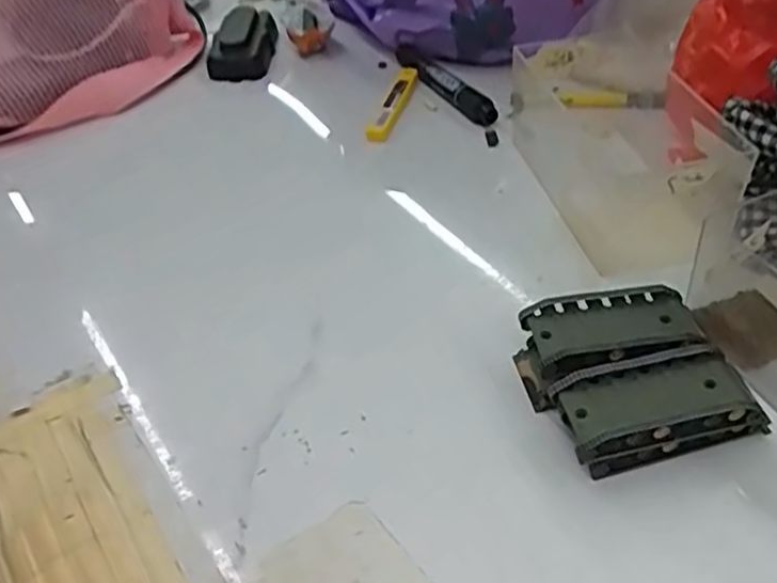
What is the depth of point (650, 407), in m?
0.339
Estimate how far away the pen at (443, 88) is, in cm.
60.3
